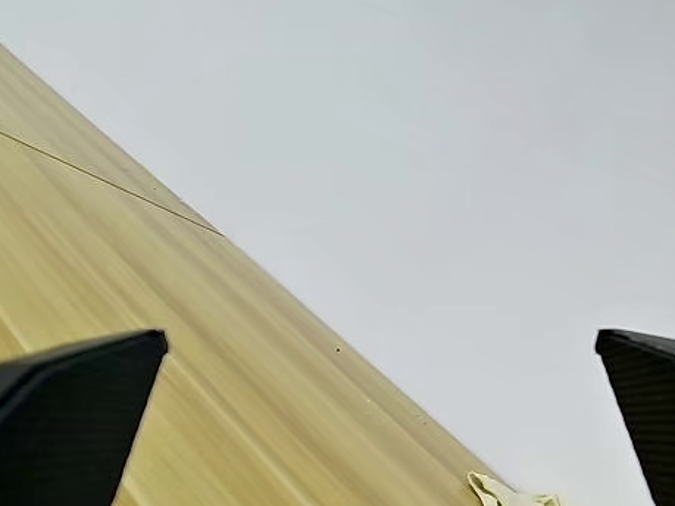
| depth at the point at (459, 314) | 67cm |
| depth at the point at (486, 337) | 66cm |
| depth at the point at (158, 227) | 61cm |
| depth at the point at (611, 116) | 64cm |
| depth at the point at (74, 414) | 7cm |
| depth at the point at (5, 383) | 6cm |
